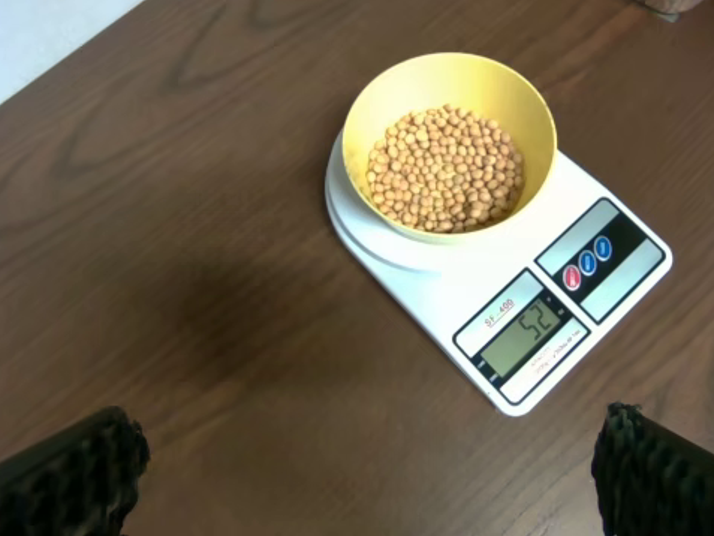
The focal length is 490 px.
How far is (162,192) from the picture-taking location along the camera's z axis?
38.2 cm

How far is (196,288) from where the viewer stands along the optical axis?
13.74 inches

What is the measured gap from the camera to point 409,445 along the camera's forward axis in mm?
294

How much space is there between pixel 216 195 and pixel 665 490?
1.146 feet

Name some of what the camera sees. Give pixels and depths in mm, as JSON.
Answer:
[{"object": "scale", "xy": [413, 276], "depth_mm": 311}, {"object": "pale-yellow bowl", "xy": [448, 62], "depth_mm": 294}, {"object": "display", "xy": [536, 324], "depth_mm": 295}]

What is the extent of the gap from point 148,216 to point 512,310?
27.5 centimetres

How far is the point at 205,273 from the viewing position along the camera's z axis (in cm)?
35.2

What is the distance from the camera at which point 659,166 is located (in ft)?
1.11

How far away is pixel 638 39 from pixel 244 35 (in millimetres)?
329

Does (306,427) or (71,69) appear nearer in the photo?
(306,427)

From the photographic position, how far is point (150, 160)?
394 mm

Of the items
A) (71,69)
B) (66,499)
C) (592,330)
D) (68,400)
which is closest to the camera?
(66,499)

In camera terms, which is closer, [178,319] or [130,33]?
[178,319]

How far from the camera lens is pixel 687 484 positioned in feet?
0.23

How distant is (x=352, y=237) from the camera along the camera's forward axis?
12.49 inches

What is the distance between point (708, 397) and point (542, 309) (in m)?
0.11

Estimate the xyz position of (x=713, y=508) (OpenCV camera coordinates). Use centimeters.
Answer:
(5.1, 3.4, 6.7)

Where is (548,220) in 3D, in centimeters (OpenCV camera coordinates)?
(12.5, -3.1, 31.1)
